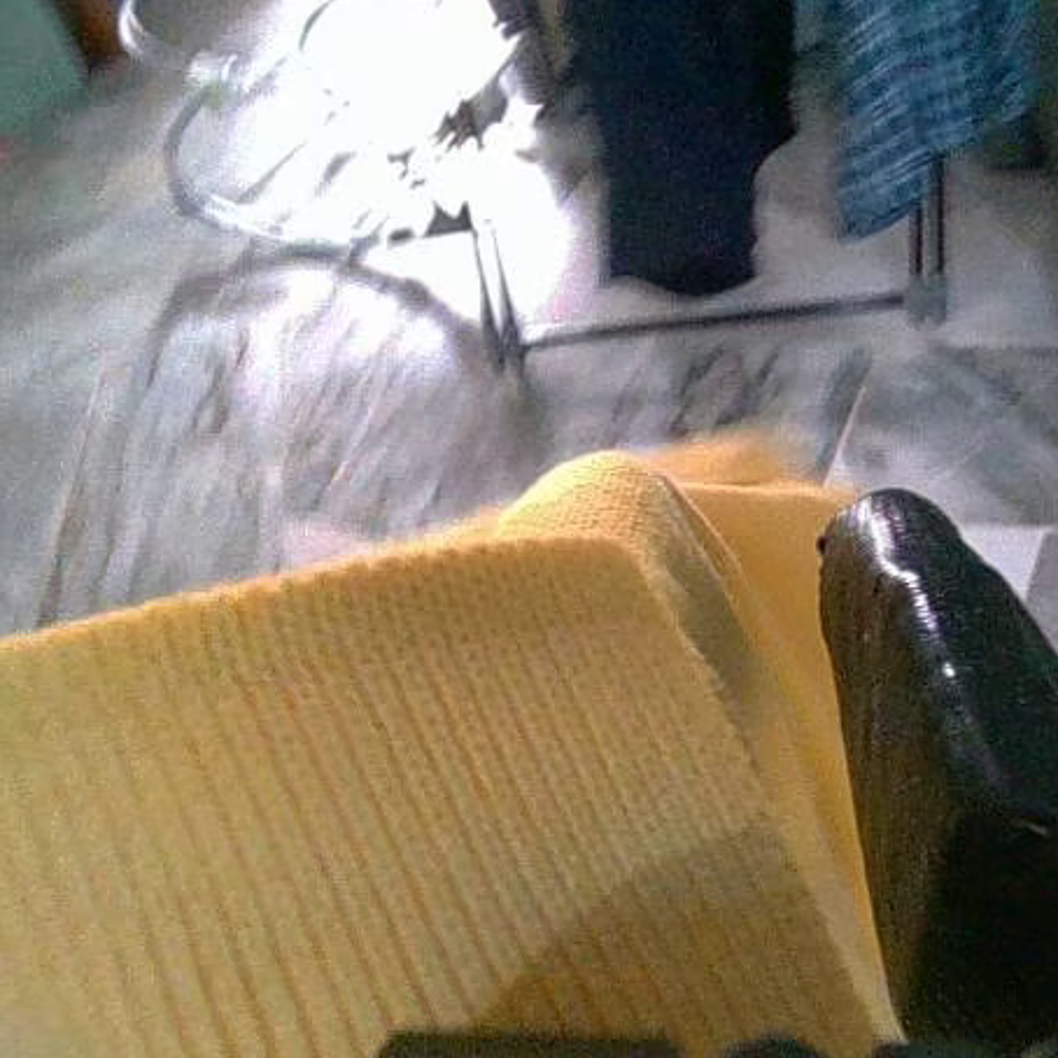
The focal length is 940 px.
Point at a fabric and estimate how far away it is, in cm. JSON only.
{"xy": [928, 33], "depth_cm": 61.8}
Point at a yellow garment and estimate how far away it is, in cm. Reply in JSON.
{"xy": [509, 774], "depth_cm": 6.9}
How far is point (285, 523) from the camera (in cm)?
115.0
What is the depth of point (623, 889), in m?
0.07
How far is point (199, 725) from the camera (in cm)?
6.7
